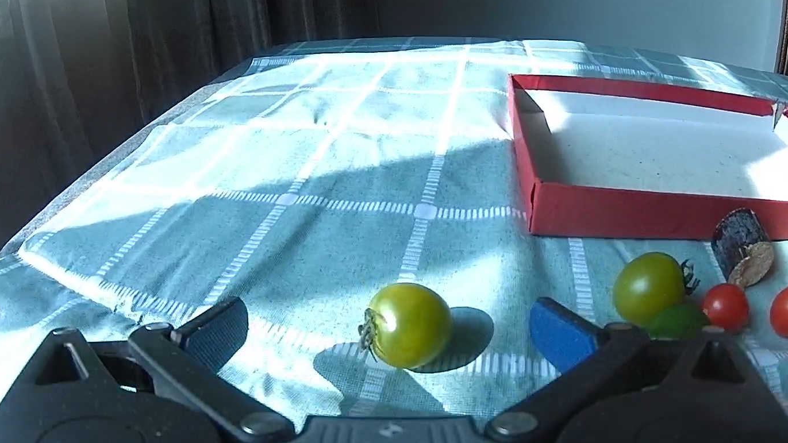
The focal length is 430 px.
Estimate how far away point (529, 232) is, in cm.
23.1
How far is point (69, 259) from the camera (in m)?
0.230
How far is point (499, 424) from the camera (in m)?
0.060
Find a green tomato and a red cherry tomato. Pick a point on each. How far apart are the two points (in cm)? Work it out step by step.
Green tomato: pixel (406, 326), depth ≈ 15.4 cm
Red cherry tomato: pixel (725, 305), depth ≈ 14.7 cm
Offset across the image ≈ 14.7 cm
Depth offset = 15.4 - 14.7 = 0.7 cm
Total distance = √(offset across the image² + depth offset²) = √(14.7² + 0.7²) = 14.7 cm
